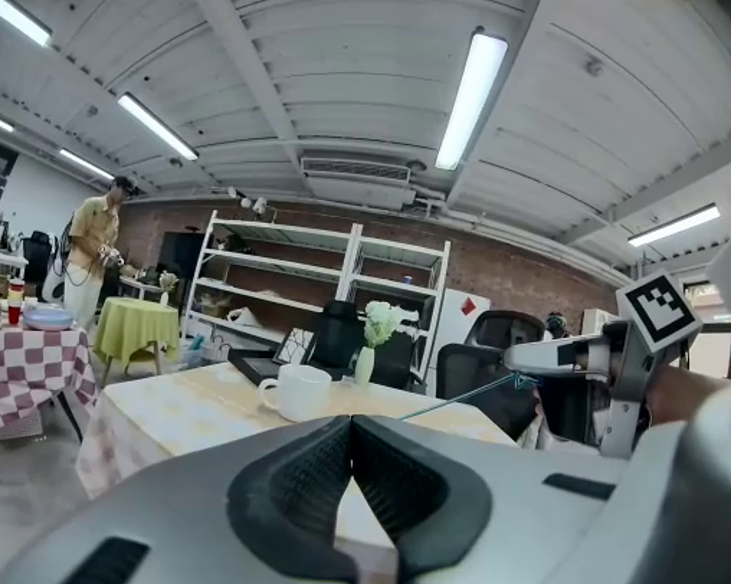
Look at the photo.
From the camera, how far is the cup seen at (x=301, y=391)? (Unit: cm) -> Around 34.3 cm.
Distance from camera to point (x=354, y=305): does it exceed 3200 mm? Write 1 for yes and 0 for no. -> 0
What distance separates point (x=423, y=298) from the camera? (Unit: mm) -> Around 2628 mm.
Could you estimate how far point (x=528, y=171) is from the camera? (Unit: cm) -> Around 192.6 cm.
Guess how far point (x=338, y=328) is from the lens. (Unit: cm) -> Around 184.2 cm.
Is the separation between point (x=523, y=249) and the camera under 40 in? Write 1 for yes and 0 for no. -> 0
